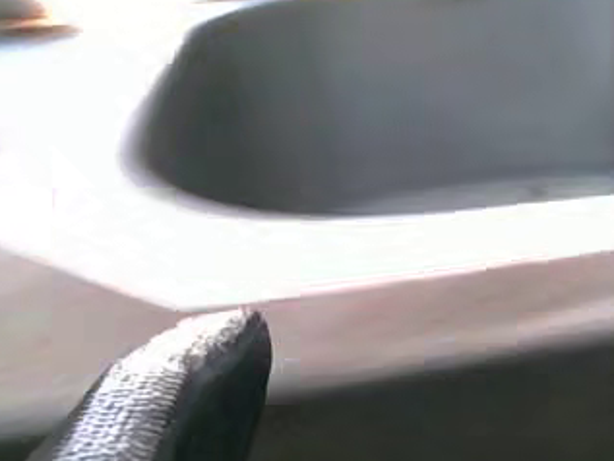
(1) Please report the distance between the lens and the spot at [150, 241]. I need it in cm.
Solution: 20.9 cm
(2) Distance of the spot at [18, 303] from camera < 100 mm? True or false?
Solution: false
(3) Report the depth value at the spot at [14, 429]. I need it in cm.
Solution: 14.6 cm
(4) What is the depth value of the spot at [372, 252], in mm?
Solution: 186 mm
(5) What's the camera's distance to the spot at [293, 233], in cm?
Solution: 20.2 cm
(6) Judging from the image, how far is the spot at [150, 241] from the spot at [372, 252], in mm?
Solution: 59 mm
